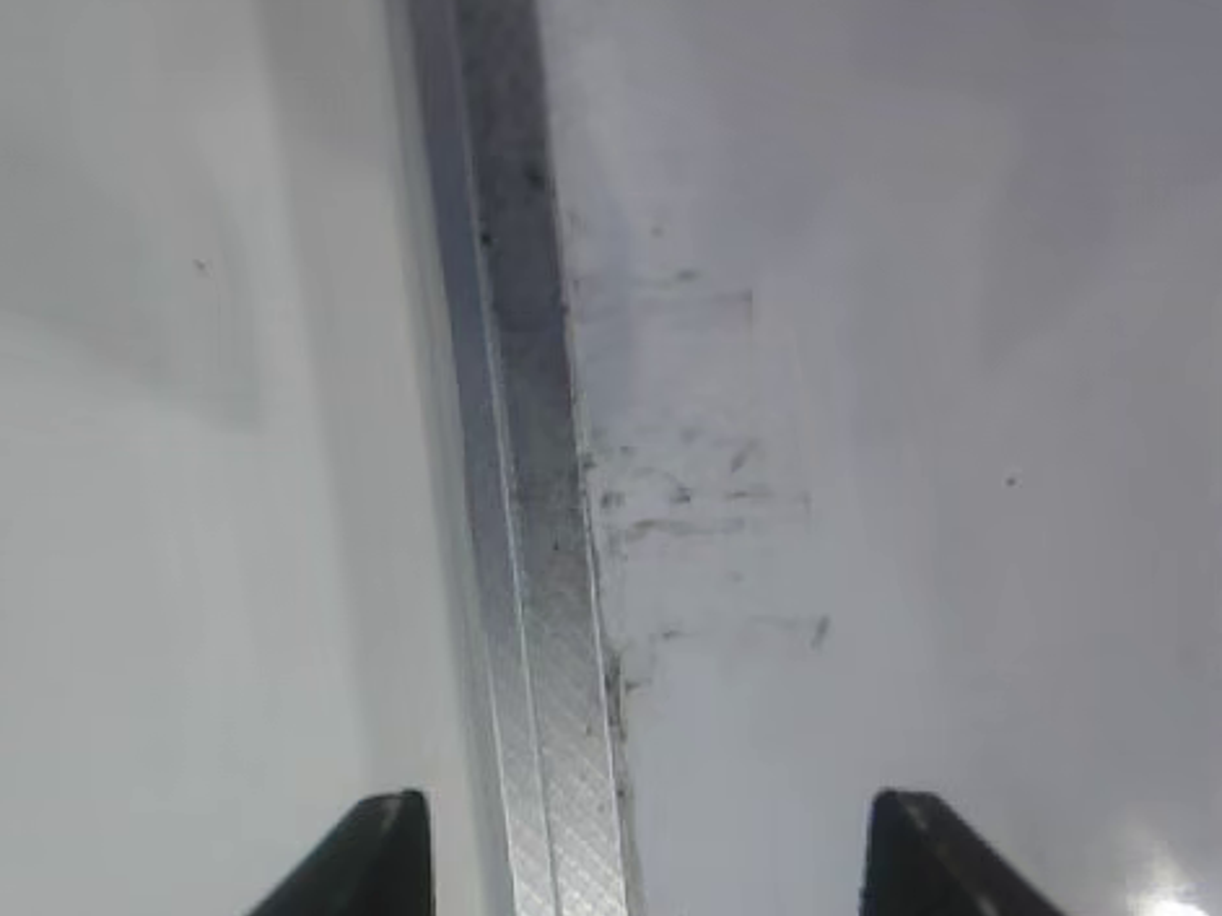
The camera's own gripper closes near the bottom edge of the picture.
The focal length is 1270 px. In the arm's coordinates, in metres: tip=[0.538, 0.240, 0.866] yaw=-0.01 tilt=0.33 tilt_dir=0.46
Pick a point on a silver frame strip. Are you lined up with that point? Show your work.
Silver frame strip: pixel (476, 32)
Where the gripper would land: (519, 681)
Offset right in the picture ~ -0.005 m
Offset up in the picture ~ 0.085 m
Picture right, in the arm's axes = (cos(yaw), sin(yaw)) = (cos(-0.01), sin(-0.01)) = (1.000, -0.010)
Picture up, in the arm's axes = (-sin(yaw), cos(yaw)) = (0.010, 1.000)
Move = offset right * picture right + offset up * picture up = -0.005 * (1.000, -0.010) + 0.085 * (0.010, 1.000) = (-0.004, 0.085) m
Goal = tip + move = (0.538, 0.240) + (-0.004, 0.085) = (0.534, 0.325) m
Distance to move = sqrt((-0.004)**2 + 0.085**2) = 0.085 m
Lined up (within 0.02 m)? 0.085 >= 0.02, so no
